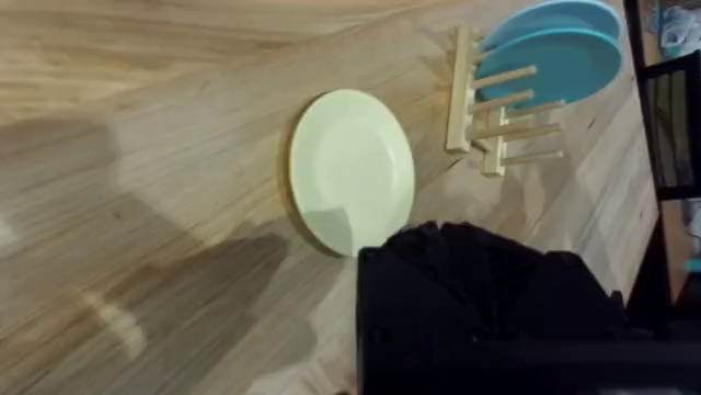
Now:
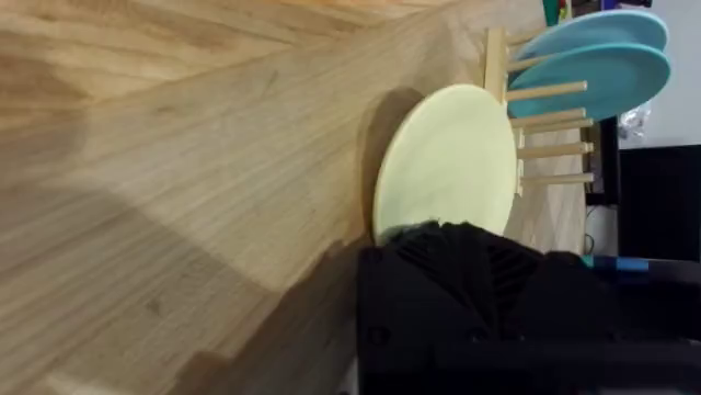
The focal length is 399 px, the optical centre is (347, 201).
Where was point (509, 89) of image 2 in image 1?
[476, 78]
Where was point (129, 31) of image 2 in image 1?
[101, 65]
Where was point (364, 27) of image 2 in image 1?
[292, 44]
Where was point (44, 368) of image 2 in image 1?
[54, 235]
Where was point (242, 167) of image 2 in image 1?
[179, 140]
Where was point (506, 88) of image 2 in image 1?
[472, 78]
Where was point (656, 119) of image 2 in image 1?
out of view
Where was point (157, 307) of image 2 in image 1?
[119, 216]
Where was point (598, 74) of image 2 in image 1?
[551, 57]
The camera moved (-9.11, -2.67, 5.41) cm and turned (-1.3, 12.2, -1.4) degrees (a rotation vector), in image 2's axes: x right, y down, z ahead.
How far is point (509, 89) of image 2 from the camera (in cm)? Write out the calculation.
Match in image 1: (476, 78)
Lens distortion: small
Corrected for the turn = (476, 78) rotated by (1.3, -12.2, 1.4) degrees = (390, 76)
Shift in x = 390 - 509 = -119 px
Pixels from centre = 390 - 347 = 43 px
Depth = (focal length * move right - pixels from centre * move ahead) / shift = (399 * (-9.11) - 43 * 5.41) / (-119) = (-3634.89 - 232.63) / (-119) = -3867.52 / (-119) = 32.5 cm
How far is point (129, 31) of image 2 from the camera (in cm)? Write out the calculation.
Match in image 1: (101, 65)
Lens distortion: small
Corrected for the turn = (101, 65) rotated by (1.3, -12.2, 1.4) degrees = (-35, 21)
Shift in x = -35 - 129 = -164 px
Pixels from centre = -35 - 347 = -382 px
Depth = (focal length * move right - pixels from centre * move ahead) / shift = (399 * (-9.11) - (-382) * 5.41) / (-164) = (-3634.89 - (-2066.62)) / (-164) = -1568.27 / (-164) = 9.6 cm
